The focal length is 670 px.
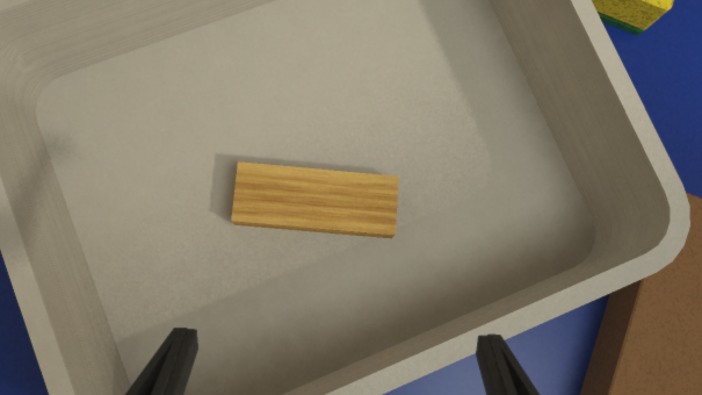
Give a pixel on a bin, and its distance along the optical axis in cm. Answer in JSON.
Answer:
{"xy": [318, 86], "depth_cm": 32.4}

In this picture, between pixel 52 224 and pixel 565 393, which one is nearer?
pixel 52 224

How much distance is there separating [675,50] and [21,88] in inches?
12.56

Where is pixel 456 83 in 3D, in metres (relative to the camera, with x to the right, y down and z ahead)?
(0.052, -0.057, 0.329)

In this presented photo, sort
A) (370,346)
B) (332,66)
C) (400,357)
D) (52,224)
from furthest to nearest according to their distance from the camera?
1. (332,66)
2. (370,346)
3. (52,224)
4. (400,357)

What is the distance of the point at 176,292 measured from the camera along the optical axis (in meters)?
0.303

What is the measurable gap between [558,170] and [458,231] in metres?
0.059

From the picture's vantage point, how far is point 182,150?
314 mm

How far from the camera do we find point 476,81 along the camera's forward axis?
329mm

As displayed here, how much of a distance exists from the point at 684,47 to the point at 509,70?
0.311 ft

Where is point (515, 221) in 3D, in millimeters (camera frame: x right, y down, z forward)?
(79, 11, 318)

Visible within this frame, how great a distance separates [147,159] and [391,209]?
0.116 metres

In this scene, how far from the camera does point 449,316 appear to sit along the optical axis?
308mm

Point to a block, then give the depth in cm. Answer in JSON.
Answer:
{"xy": [315, 200], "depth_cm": 30.0}

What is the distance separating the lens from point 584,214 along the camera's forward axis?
12.63 inches

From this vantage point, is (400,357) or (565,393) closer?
(400,357)

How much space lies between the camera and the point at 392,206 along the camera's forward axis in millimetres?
302

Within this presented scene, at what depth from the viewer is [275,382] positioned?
0.979ft

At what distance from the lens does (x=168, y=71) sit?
32.1cm
